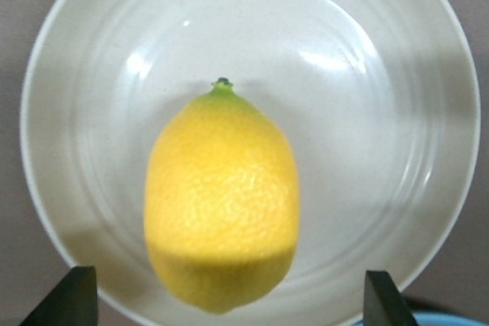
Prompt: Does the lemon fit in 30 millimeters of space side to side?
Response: no

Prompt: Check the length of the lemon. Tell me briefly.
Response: From one end to the other, the lemon is roughly 91 millimeters.

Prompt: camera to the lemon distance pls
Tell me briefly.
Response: The distance between the lens and the lemon is 156 millimeters.

